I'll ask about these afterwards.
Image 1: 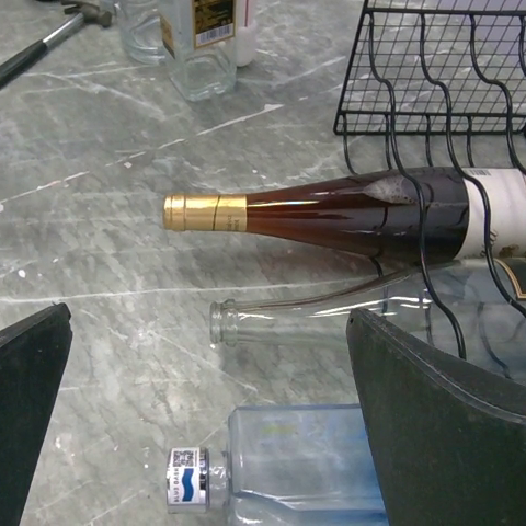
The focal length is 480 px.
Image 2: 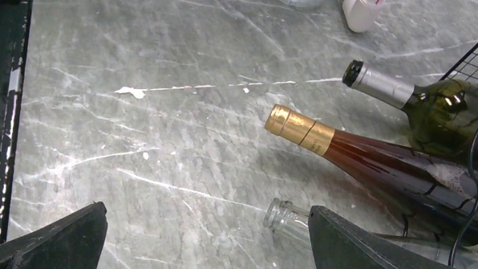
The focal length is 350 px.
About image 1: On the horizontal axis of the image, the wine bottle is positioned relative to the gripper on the right.
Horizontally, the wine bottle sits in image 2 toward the right.
